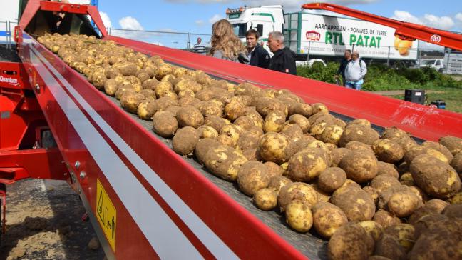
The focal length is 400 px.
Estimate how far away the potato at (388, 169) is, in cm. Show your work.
Edges: (378, 167), (398, 171)
Actual size ≈ 10.1 cm
Size in pixels = √((398 − 378)² + (171 − 167)²) = 20 px
Depth = focal length × actual size / size in pixels = 400 × 10.1 / 20 = 202.0 cm
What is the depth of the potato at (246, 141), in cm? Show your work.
Edges: (238, 140), (258, 140)
Actual size ≈ 11.0 cm
Size in pixels = 258 − 238 = 20 px
Depth = focal length × actual size / size in pixels = 400 × 11.0 / 20 = 220.0 cm
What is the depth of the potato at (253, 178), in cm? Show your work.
Edges: (251, 160), (251, 196)
Actual size ≈ 15.5 cm
Size in pixels = 196 − 160 = 36 px
Depth = focal length × actual size / size in pixels = 400 × 15.5 / 36 = 172.2 cm
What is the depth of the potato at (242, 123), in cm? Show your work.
Edges: (238, 117), (253, 126)
Actual size ≈ 10.9 cm
Size in pixels = √((253 − 238)² + (126 − 117)²) = 17 px
Depth = focal length × actual size / size in pixels = 400 × 10.9 / 17 = 256.5 cm
